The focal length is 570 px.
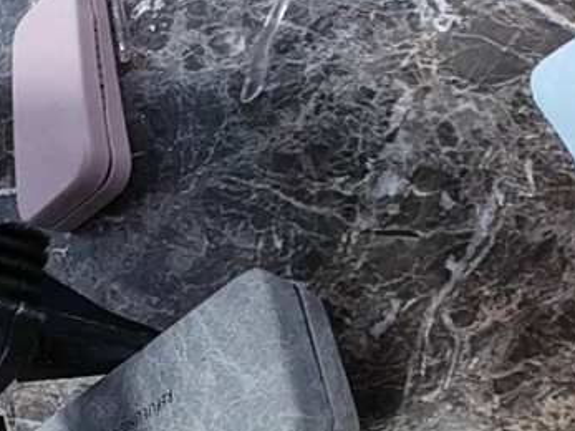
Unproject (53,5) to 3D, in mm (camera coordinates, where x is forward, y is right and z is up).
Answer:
(325, -150, 132)

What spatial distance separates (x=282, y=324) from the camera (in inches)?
6.85

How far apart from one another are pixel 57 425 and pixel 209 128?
152 millimetres

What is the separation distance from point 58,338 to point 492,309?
159mm

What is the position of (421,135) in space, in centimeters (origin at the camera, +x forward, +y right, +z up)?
(20.5, 5.0, 3.0)

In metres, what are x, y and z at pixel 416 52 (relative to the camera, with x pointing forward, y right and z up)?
(0.213, 0.050, 0.064)

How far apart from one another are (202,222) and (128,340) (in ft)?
0.226

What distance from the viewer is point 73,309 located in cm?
19.6

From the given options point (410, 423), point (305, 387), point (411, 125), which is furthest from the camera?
point (411, 125)

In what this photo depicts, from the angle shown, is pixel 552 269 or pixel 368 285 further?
pixel 368 285

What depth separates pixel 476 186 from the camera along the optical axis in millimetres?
189

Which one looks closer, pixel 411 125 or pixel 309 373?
pixel 309 373

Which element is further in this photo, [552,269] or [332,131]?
[332,131]

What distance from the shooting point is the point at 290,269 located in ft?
0.733

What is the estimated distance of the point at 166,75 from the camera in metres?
0.292

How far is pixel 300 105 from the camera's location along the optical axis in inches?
9.39

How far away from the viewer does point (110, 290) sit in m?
0.279

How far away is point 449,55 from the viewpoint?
0.205m

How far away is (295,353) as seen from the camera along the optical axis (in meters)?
0.168

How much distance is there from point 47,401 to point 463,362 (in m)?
0.233

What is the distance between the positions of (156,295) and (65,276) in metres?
0.077

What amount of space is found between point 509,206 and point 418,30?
0.082 m

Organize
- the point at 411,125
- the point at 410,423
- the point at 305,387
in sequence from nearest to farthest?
the point at 305,387, the point at 410,423, the point at 411,125
